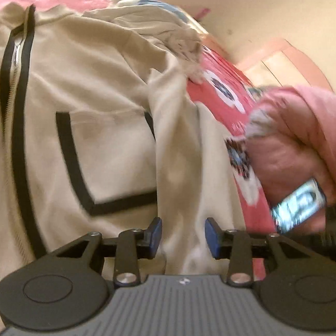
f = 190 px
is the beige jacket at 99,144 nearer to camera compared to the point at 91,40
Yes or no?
yes
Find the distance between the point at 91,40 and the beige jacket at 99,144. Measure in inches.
8.3 in
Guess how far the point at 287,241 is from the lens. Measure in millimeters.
79 mm
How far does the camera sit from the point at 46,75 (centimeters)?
17.6 cm
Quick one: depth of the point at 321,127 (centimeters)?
32.8 cm
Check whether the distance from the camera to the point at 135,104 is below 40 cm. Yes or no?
yes
